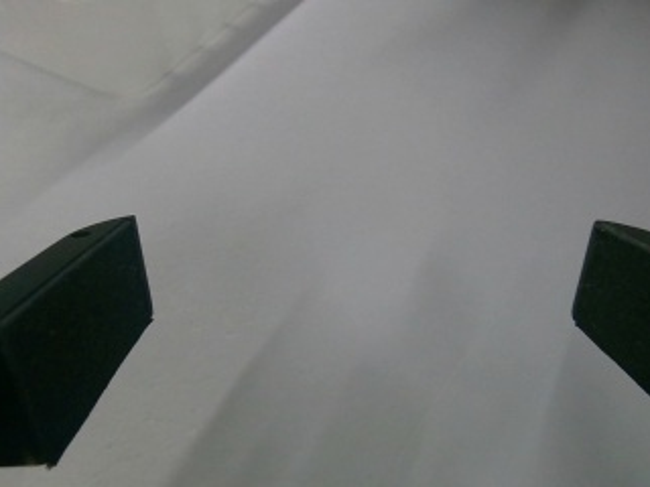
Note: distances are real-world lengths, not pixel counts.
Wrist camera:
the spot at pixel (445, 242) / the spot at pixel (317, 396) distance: 7.2 centimetres.
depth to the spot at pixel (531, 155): 18.4 centimetres.
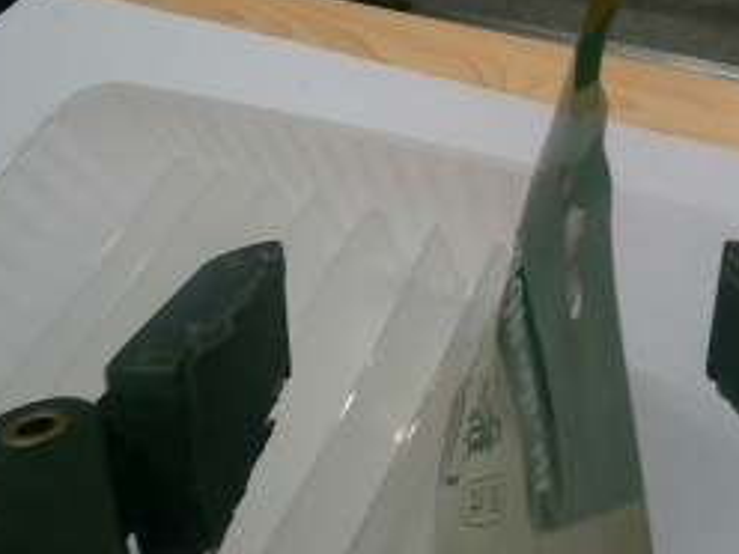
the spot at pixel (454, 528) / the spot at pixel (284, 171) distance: 16.4 centimetres.
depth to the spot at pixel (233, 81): 40.5 centimetres.
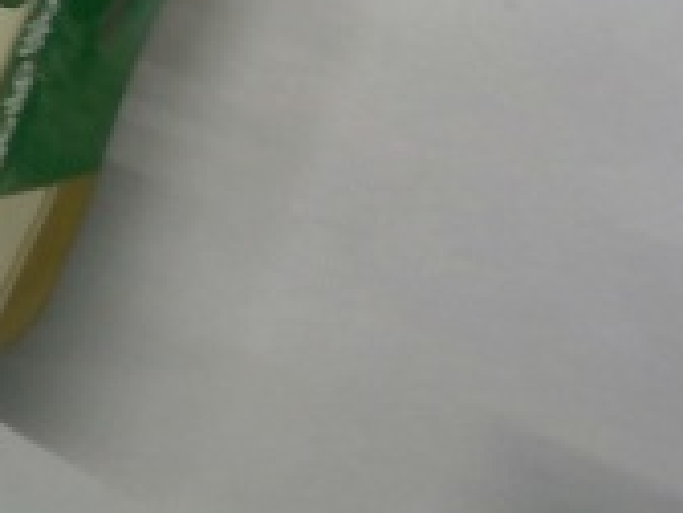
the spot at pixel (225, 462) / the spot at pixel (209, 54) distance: 8.1 centimetres.
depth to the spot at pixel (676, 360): 14.1 centimetres.
